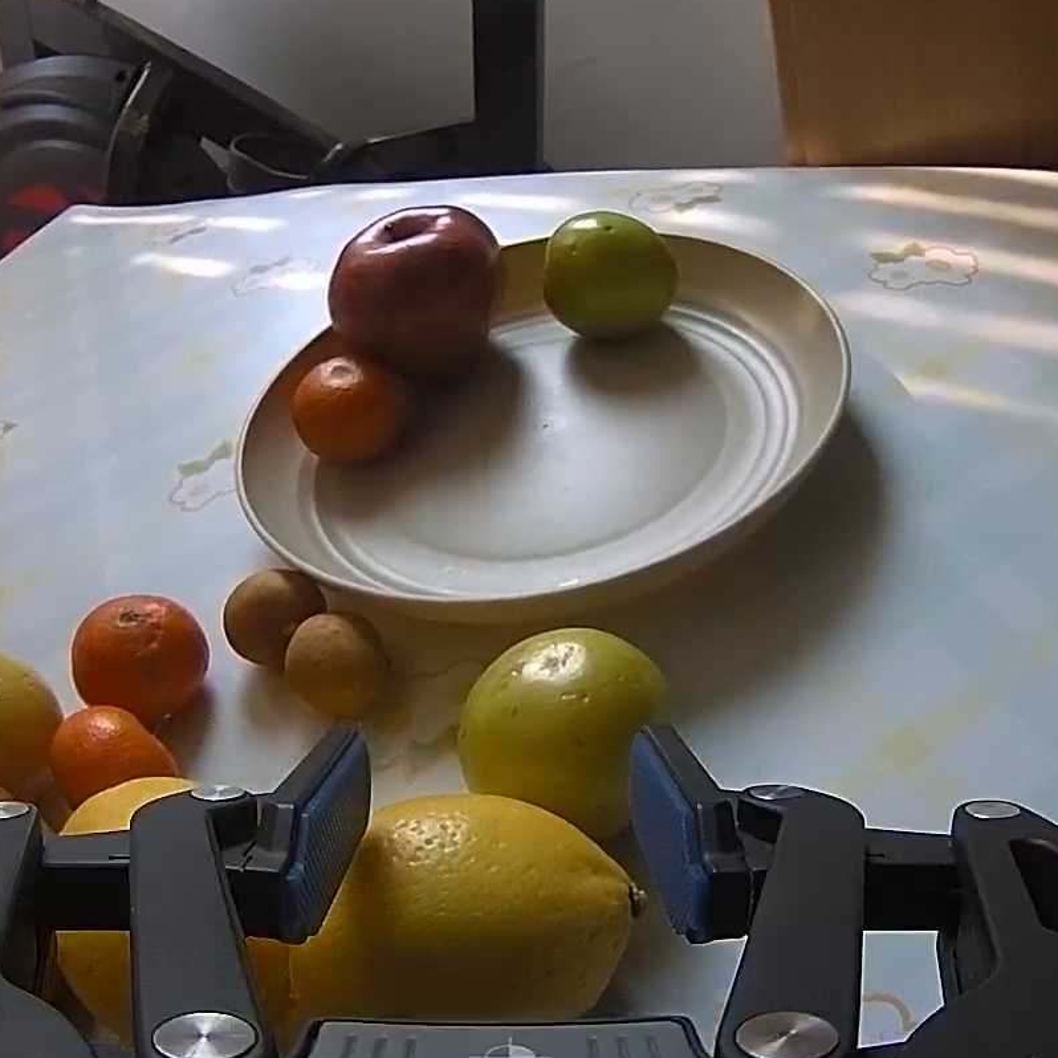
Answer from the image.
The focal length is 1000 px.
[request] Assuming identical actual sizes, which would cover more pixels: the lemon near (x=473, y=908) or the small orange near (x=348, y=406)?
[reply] The lemon
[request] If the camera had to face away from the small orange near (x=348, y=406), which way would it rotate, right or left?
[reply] Right
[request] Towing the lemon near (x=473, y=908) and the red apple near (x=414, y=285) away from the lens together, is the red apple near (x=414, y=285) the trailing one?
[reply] No
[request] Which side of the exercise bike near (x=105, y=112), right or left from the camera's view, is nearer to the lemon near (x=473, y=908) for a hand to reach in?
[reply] Right
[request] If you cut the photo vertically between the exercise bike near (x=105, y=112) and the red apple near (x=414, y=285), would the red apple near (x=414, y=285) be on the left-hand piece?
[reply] No
